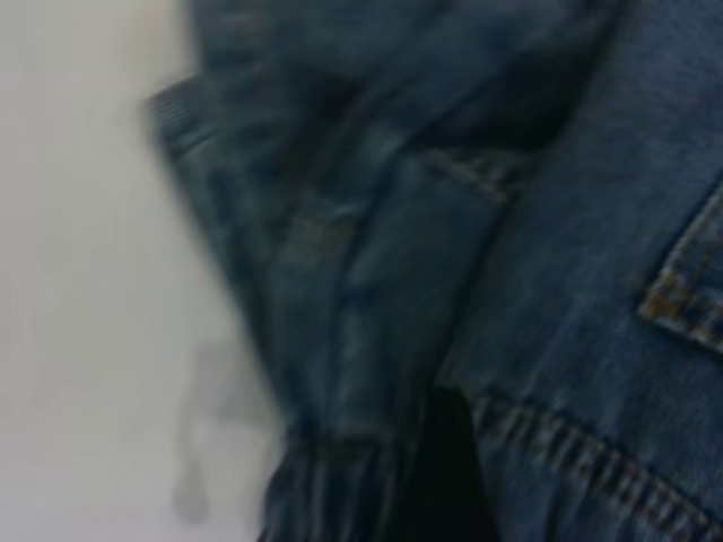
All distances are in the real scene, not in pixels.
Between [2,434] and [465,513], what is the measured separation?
5.20 inches

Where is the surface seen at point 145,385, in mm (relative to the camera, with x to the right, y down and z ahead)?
(-54, 26, 167)

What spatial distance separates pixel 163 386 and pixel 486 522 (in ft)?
0.341

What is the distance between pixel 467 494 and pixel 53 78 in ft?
0.454

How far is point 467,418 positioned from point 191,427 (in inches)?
3.25

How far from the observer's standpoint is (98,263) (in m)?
0.167

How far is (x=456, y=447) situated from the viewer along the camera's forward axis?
0.336 feet

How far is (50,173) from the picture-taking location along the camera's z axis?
0.167m

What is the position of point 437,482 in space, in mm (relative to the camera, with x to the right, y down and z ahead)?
(9, 27, 94)

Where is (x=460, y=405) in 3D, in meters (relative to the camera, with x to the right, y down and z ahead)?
(0.015, 0.022, 0.118)

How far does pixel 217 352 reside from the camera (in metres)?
0.166

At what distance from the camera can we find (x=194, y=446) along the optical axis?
0.547 ft

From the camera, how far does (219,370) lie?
166 mm

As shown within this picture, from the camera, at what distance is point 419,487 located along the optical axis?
3.64 inches

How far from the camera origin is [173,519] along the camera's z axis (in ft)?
0.549

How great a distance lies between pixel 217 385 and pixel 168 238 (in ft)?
0.122

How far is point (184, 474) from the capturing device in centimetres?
16.7
